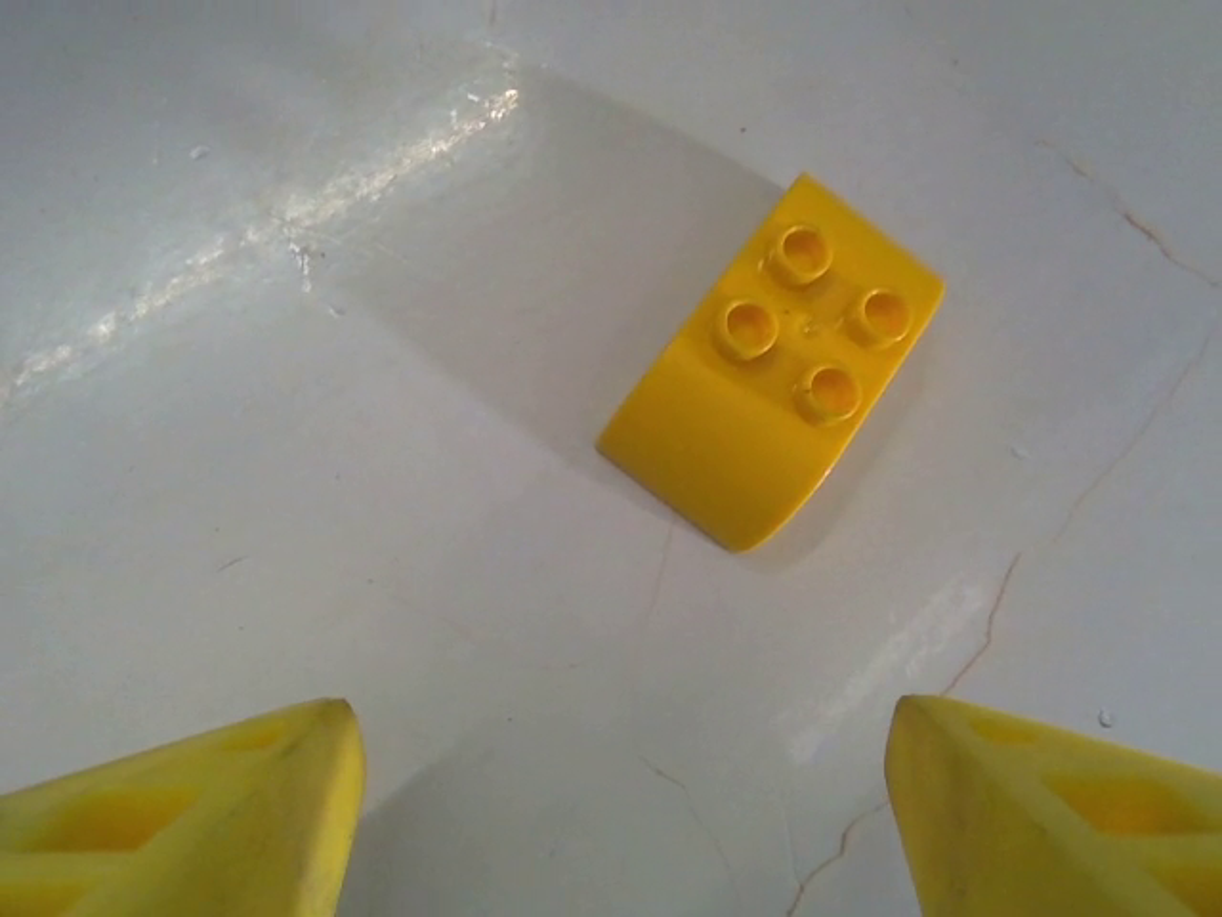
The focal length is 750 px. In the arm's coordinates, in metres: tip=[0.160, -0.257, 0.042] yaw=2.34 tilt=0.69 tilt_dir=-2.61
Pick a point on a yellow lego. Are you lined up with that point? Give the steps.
Yellow lego: at (760, 390)
Spot straight below the gripper: (591, 712)
Gap right in the image ≈ 0.023 m
Gap up in the image ≈ 0.048 m
Image right, in the arm's axes = (cos(yaw), sin(yaw)) = (cos(2.34), sin(2.34)) = (-0.696, 0.718)
Image up, in the arm's axes = (-sin(yaw), cos(yaw)) = (-0.718, -0.696)
Move = gap right * image right + gap up * image up = 0.023 * (-0.696, 0.718) + 0.048 * (-0.718, -0.696) = (-0.050, -0.017) m
Target = tip + move = (0.160, -0.257) + (-0.050, -0.017) = (0.110, -0.274) m
Distance to move = sqrt((-0.050)^2 + (-0.017)^2) = 0.053 m
Lined up (within 0.02 m)? 0.053 >= 0.02, so no
